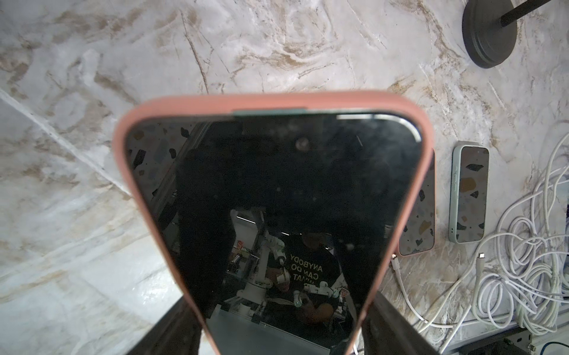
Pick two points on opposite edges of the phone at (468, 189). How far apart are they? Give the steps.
Physical size ≈ 15.0 cm
Endpoints: (466, 242), (471, 144)
Apparent size = sqrt((471 - 466)^2 + (242 - 144)^2) = 98 px
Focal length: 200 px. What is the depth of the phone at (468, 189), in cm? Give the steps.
Distance from the camera = focal length * physical size / apparent size = 200 * 15.0 / 98 = 30.6 cm
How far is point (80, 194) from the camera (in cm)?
17.8
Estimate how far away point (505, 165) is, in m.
0.369
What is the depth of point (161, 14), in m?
0.191
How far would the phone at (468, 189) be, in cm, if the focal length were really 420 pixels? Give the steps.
Distance from the camera = focal length * physical size / apparent size = 420 * 15.0 / 98 = 64.3 cm
